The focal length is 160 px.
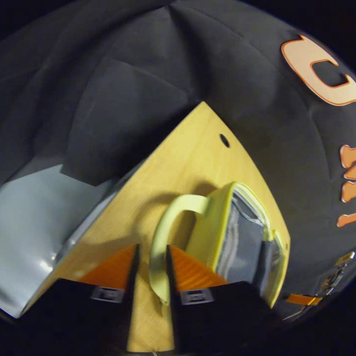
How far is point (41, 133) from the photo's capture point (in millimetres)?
417

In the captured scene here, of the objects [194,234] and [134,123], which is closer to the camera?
[194,234]

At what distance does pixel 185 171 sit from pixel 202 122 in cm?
25.2

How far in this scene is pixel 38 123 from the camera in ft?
1.19

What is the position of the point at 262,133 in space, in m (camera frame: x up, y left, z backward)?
(0.195, -0.333, -0.532)

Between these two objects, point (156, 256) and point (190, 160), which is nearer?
point (156, 256)

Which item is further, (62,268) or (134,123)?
(134,123)

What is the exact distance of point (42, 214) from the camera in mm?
578

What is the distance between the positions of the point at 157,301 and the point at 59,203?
81.9 cm

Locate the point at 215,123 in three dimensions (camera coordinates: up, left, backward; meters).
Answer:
(0.218, -0.137, -0.522)

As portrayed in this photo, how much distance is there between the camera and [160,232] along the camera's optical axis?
13.1cm

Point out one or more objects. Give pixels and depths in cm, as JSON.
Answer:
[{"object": "lid", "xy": [243, 237], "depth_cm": 26.8}, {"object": "table", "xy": [186, 158], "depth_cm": 29.2}]

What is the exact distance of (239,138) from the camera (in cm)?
61.5

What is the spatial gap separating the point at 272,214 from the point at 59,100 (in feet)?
3.26

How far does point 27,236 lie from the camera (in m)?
0.47

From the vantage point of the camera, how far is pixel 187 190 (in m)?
0.25

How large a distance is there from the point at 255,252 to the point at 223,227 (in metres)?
0.20

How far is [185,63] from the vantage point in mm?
420
